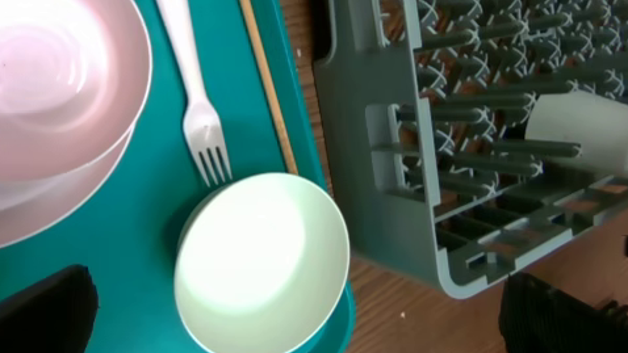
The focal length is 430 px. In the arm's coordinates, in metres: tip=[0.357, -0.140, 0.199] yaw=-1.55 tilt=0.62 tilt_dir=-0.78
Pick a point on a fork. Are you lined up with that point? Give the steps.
Fork: pixel (183, 58)
Going straight down, the gripper lands at: (154, 176)
Gap right in the picture ≈ 0.017 m
Gap up in the picture ≈ 0.077 m
Picture right, in the arm's axes = (cos(yaw), sin(yaw)) = (cos(-1.55), sin(-1.55)) = (0.021, -1.000)
Picture up, in the arm's axes = (-sin(yaw), cos(yaw)) = (1.000, 0.021)
Move = gap right × picture right + gap up × picture up = 0.017 × (0.021, -1.000) + 0.077 × (1.000, 0.021) = (0.077, -0.015) m
Target = tip + move = (0.357, -0.140) + (0.077, -0.015) = (0.434, -0.155) m
Length of the move = √(0.077² + (-0.015)²) = 0.078 m
Lined up (within 0.02 m)? 0.078 ≥ 0.02, so no
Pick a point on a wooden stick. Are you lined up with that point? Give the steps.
Wooden stick: pixel (252, 32)
Going straight down, the gripper lands at: (154, 176)
Gap right in the picture ≈ 0.066 m
Gap up in the picture ≈ 0.100 m
Picture right, in the arm's axes = (cos(yaw), sin(yaw)) = (cos(-1.55), sin(-1.55)) = (0.021, -1.000)
Picture up, in the arm's axes = (-sin(yaw), cos(yaw)) = (1.000, 0.021)
Move = gap right × picture right + gap up × picture up = 0.066 × (0.021, -1.000) + 0.100 × (1.000, 0.021) = (0.101, -0.064) m
Target = tip + move = (0.357, -0.140) + (0.101, -0.064) = (0.458, -0.204) m
Length of the move = √(0.101² + (-0.064)²) = 0.120 m
Lined up (within 0.02 m)? 0.120 ≥ 0.02, so no
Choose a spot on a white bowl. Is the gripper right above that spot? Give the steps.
White bowl: pixel (3, 51)
Going straight down, the gripper lands at: (154, 176)
Gap right in the picture ≈ -0.080 m
Gap up in the picture ≈ 0.075 m
Picture right, in the arm's axes = (cos(yaw), sin(yaw)) = (cos(-1.55), sin(-1.55)) = (0.021, -1.000)
Picture up, in the arm's axes = (-sin(yaw), cos(yaw)) = (1.000, 0.021)
Move = gap right × picture right + gap up × picture up = -0.080 × (0.021, -1.000) + 0.075 × (1.000, 0.021) = (0.073, 0.082) m
Target = tip + move = (0.357, -0.140) + (0.073, 0.082) = (0.430, -0.058) m
Length of the move = √(0.073² + 0.082²) = 0.110 m
Lined up (within 0.02 m)? 0.110 ≥ 0.02, so no
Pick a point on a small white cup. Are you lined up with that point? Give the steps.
Small white cup: pixel (594, 134)
Going straight down, the gripper lands at: (154, 176)
Gap right in the picture ≈ 0.344 m
Gap up in the picture ≈ 0.029 m
Picture right, in the arm's axes = (cos(yaw), sin(yaw)) = (cos(-1.55), sin(-1.55)) = (0.021, -1.000)
Picture up, in the arm's axes = (-sin(yaw), cos(yaw)) = (1.000, 0.021)
Move = gap right × picture right + gap up × picture up = 0.344 × (0.021, -1.000) + 0.029 × (1.000, 0.021) = (0.036, -0.343) m
Target = tip + move = (0.357, -0.140) + (0.036, -0.343) = (0.393, -0.483) m
Length of the move = √(0.036² + (-0.343)²) = 0.345 m
Lined up (within 0.02 m)? 0.345 ≥ 0.02, so no
